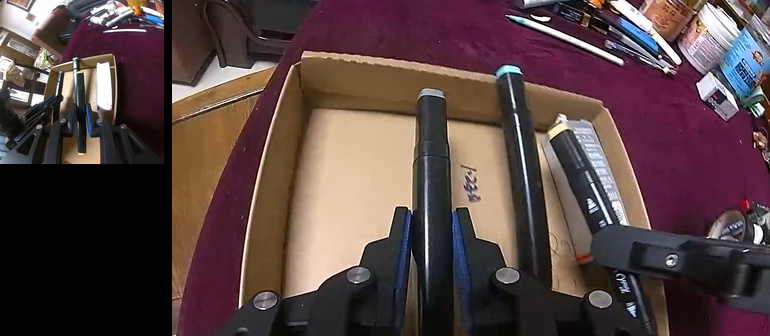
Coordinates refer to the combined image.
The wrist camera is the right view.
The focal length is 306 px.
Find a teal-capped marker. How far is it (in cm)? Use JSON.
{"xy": [516, 162], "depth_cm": 14.7}
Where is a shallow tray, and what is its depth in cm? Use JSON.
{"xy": [354, 77], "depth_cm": 15.8}
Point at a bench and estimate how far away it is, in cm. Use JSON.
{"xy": [434, 12], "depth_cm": 26.0}
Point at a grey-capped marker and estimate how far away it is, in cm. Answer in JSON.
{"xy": [432, 172], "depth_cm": 12.0}
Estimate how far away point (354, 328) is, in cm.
6.1
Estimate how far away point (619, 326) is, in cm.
5.0
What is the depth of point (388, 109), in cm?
17.8
